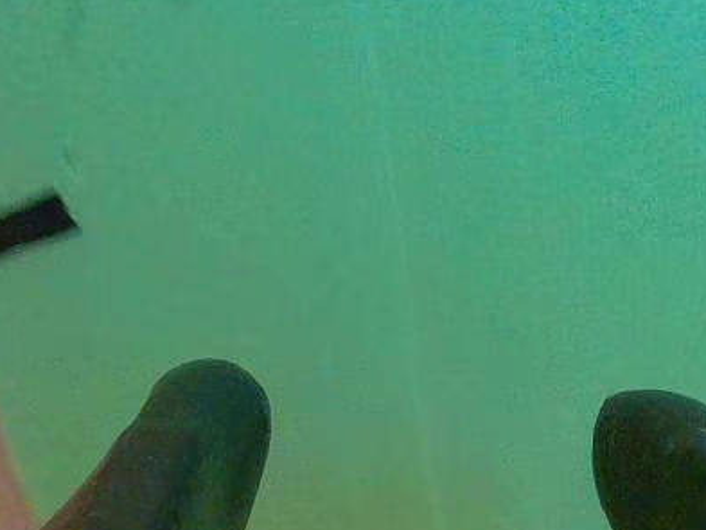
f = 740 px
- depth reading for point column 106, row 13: 24 cm
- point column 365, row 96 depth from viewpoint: 23 cm
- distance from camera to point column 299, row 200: 25 cm
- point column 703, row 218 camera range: 23 cm
